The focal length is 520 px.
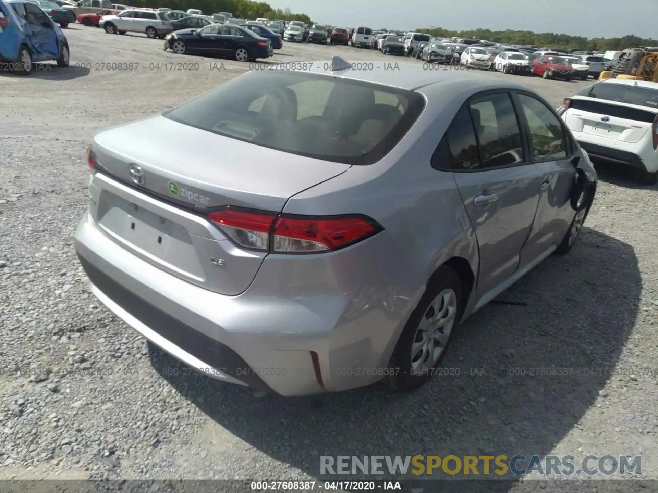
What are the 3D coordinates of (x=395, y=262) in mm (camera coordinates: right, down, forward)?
(302, 73, 2348)

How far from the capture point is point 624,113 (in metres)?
8.09

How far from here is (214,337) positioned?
2.20 m

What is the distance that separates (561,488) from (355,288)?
1439 millimetres

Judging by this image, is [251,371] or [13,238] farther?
[13,238]

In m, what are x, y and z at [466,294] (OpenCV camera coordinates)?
(0.84, 0.29, 3.14)

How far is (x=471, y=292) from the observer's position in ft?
10.3

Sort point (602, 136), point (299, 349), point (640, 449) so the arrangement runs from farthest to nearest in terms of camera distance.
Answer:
point (602, 136) → point (640, 449) → point (299, 349)

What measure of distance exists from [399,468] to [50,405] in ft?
5.92

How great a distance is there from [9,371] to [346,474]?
194 centimetres

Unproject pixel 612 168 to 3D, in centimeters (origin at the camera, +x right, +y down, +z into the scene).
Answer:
(506, -138, 918)

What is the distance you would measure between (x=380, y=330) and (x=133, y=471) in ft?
4.25

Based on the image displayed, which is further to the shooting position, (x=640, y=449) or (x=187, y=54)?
(x=187, y=54)

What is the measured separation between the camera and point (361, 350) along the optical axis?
234 cm

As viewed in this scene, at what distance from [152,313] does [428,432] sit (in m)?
1.54

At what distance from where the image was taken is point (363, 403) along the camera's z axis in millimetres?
2863

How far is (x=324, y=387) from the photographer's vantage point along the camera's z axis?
2357 mm

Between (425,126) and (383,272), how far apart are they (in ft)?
2.94

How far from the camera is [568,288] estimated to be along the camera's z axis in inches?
175

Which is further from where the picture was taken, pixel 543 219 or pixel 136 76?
pixel 136 76

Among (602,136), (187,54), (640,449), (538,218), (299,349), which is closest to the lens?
(299,349)

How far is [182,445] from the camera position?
8.20 ft

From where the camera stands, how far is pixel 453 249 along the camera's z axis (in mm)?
2732
